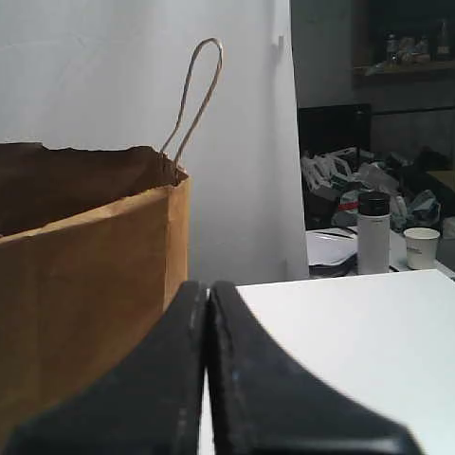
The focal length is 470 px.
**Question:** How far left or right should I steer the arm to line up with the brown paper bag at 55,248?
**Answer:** Left: 7.7 cm.

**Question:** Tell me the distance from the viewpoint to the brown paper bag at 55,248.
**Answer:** 24.6 cm.

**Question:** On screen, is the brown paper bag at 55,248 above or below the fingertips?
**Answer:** Above.

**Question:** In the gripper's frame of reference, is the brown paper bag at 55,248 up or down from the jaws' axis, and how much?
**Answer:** Down: 3.2 cm.

